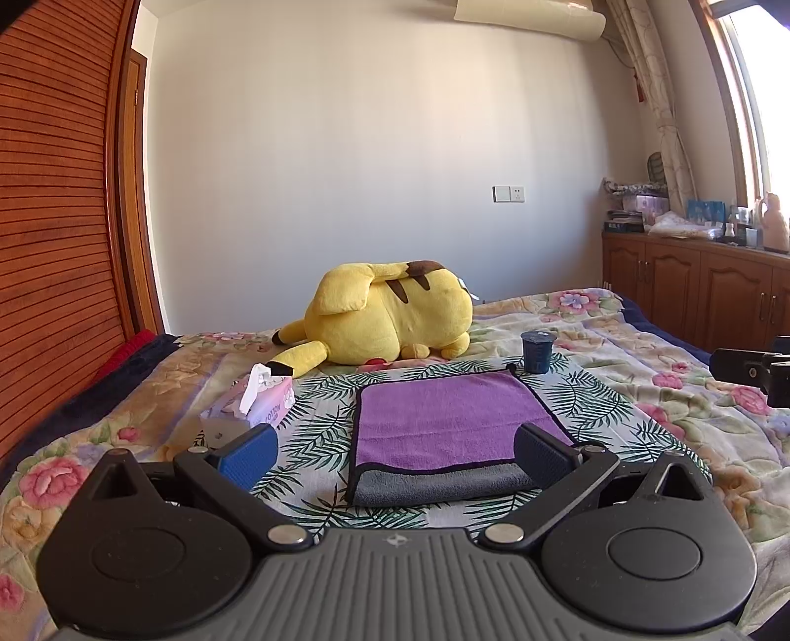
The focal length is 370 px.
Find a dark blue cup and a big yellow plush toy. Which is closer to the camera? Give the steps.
Dark blue cup: at (538, 341), depth ~ 63.9 cm
Big yellow plush toy: at (366, 312), depth ~ 79.3 cm
Depths: 63.9 < 79.3
Closer: dark blue cup
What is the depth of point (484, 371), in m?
0.693
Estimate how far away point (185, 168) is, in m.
1.571
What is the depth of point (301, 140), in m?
1.602
